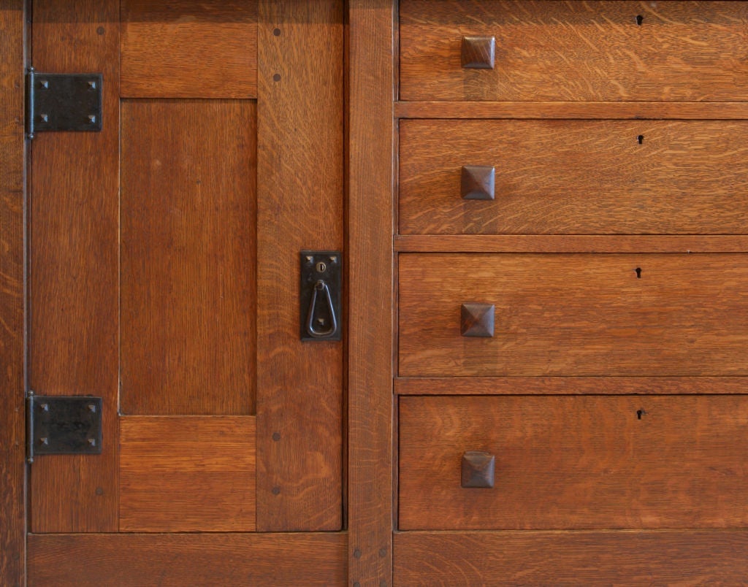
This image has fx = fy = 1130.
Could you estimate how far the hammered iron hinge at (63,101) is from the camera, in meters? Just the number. 1.35
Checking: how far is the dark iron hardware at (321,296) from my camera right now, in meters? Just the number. 1.36
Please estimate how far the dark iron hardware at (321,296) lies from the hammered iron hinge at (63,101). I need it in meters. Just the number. 0.39
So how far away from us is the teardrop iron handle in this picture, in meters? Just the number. 1.35
